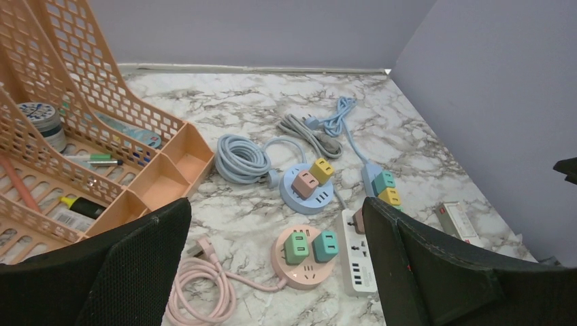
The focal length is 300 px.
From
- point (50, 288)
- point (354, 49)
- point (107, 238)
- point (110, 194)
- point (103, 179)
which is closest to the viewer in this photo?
point (50, 288)

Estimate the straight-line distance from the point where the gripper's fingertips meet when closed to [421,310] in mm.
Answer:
81

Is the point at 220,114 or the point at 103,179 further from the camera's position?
the point at 220,114

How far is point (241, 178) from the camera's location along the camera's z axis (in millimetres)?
556

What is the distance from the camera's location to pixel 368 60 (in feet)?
3.299

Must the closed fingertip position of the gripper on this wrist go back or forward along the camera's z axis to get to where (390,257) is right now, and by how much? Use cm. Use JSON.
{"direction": "back", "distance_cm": 3.8}

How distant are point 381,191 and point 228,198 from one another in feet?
1.034

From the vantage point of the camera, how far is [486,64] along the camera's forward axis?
2.624 ft

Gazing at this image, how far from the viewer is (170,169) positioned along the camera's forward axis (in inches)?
19.42

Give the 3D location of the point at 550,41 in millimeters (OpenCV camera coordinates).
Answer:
(600, -290, 677)

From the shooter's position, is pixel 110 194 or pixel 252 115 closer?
pixel 110 194

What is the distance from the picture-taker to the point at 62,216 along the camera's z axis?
434mm

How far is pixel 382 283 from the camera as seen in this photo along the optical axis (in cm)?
12.1

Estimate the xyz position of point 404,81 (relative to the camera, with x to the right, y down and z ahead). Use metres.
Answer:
(0.404, -0.303, 1.047)

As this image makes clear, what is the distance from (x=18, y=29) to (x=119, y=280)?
47.6 cm

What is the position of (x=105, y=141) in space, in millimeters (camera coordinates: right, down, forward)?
(-320, -43, 505)

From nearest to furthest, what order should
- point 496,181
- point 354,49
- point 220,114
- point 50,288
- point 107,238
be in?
point 50,288 < point 107,238 < point 220,114 < point 496,181 < point 354,49

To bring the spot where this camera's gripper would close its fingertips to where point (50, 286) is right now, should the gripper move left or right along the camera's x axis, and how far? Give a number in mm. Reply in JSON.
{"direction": "left", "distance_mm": 43}

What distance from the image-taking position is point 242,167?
1.763 feet

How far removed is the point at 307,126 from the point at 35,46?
1.674ft

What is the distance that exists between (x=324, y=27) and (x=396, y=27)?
26.6 centimetres

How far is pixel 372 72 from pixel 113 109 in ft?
2.647

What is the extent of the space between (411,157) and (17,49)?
82.6 centimetres

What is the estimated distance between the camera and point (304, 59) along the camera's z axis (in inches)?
35.21

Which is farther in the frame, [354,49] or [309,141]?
[354,49]

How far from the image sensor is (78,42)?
1.542 ft

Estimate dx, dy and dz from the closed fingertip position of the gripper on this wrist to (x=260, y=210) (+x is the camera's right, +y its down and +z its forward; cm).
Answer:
(-5.1, 6.5, 41.7)
